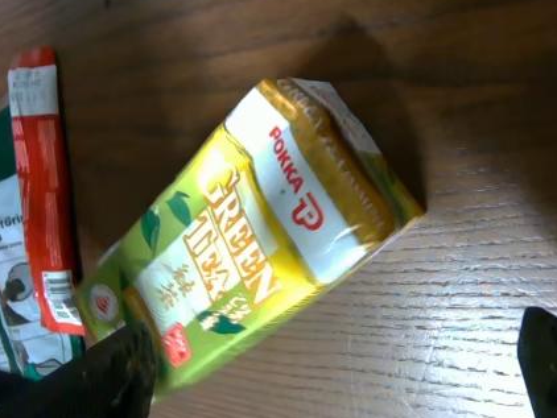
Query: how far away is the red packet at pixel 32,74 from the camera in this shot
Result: 219 mm
